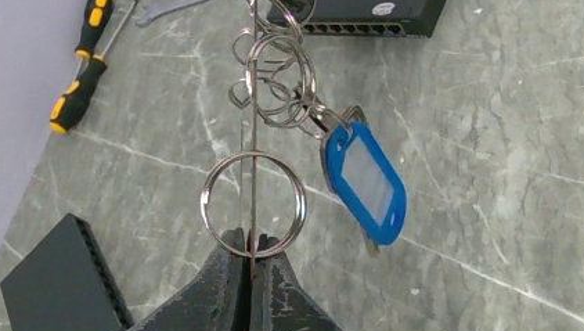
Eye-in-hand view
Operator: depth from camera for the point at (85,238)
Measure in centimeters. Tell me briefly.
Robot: The range from the camera to the point at (85,238) is 54.1 cm.
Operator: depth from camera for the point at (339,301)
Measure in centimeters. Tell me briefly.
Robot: The range from the camera to the point at (339,301) is 40.6 cm.
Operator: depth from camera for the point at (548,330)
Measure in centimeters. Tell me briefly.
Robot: The range from the camera to the point at (548,330) is 33.2 cm.
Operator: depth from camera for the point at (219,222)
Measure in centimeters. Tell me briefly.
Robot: The range from the camera to the point at (219,222) is 49.8 cm.
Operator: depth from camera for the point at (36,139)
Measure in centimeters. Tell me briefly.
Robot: The range from the camera to the point at (36,139) is 69.8 cm.
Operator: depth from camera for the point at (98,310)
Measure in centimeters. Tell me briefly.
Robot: The range from the camera to the point at (98,310) is 48.3 cm.
